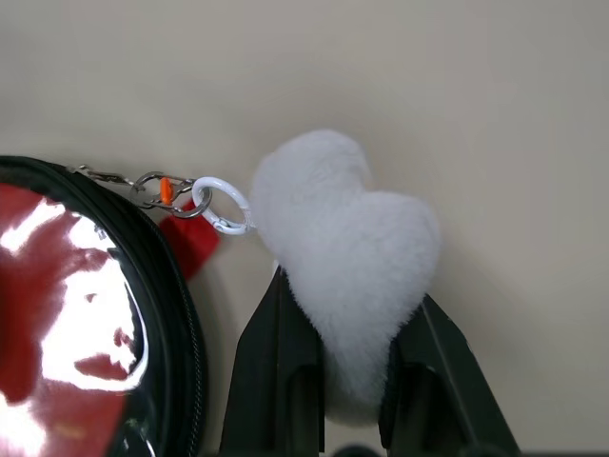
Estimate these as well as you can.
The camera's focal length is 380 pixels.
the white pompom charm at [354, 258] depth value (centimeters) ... 6.3
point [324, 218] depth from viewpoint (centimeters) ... 6.9
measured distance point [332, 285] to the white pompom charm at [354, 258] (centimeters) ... 0.6
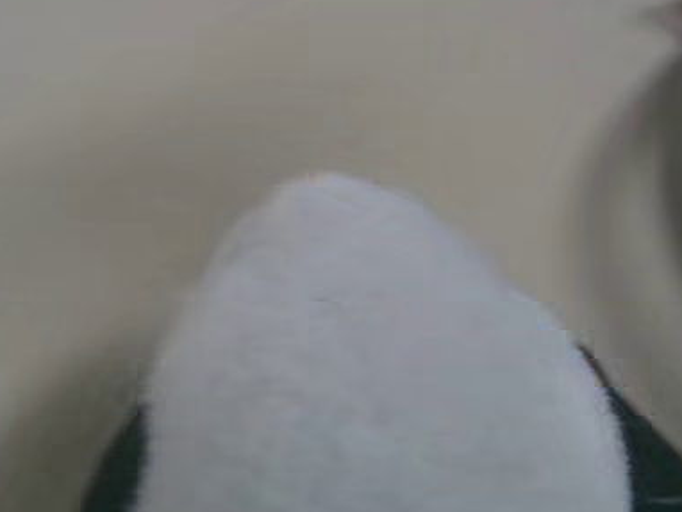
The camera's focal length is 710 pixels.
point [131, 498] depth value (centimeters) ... 6.3
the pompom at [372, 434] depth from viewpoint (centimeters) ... 6.3
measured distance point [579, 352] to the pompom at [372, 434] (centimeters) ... 2.9
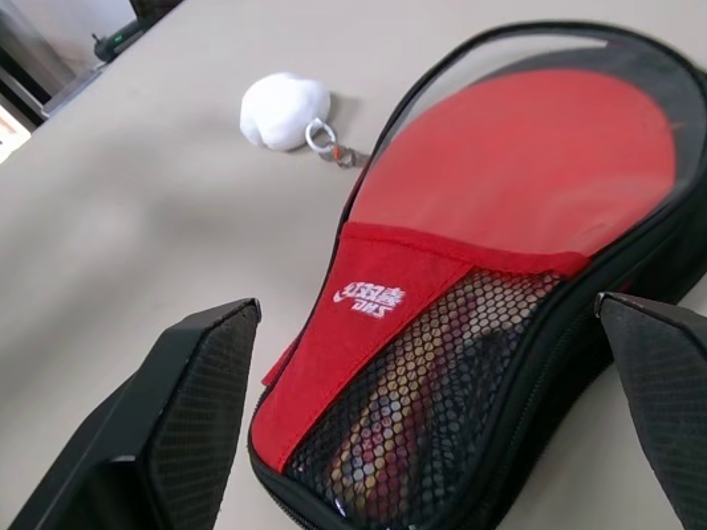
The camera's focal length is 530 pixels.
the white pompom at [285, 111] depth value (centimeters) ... 33.8
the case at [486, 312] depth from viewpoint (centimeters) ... 16.9
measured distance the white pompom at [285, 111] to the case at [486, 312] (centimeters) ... 22.2
